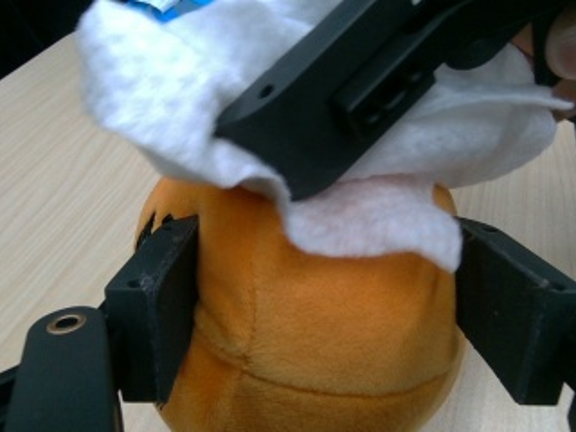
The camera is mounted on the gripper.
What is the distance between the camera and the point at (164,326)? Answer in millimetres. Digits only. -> 83
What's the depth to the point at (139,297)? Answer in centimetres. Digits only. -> 7.8
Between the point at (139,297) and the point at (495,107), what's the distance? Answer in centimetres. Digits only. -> 7.5
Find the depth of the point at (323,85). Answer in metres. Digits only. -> 0.053
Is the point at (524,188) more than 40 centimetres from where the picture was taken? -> No.
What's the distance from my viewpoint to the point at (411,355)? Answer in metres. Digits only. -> 0.088
